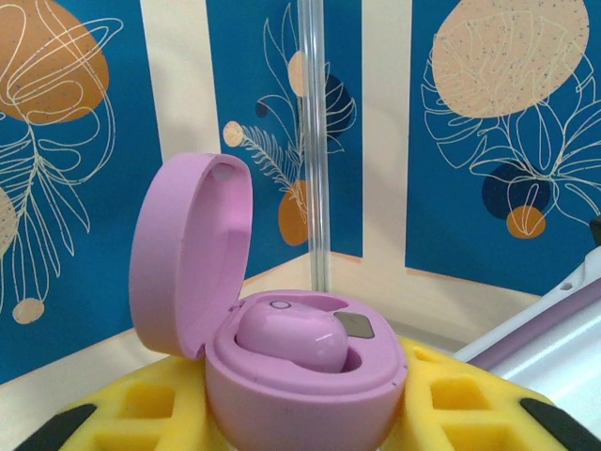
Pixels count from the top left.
Does the camera see the pink charging case seen at (300,398) from a shorter distance than the spot at pixel (318,108)?
=> Yes.
Estimate the distance between the camera and the spot at pixel (208,244). Report lengths in inches. No need to be exact.
=> 4
How far off is the spot at pixel (198,50) from whoever took this picture (inches)? No need to be exact.
=> 26
Say how far the spot at pixel (324,278) is from the pink charging case seen at (300,398). Report lengths in inches. No need to be exact.
=> 37
How far off is the spot at pixel (324,278) from whoever took this picture (inches)? No need to be exact.
=> 39
Say which is nearer to the lens: the spot at pixel (551,303) or the spot at pixel (270,312).
=> spot at pixel (270,312)
How far from the camera would you say the spot at pixel (545,338) is (inches)? No need to be exact.
=> 6
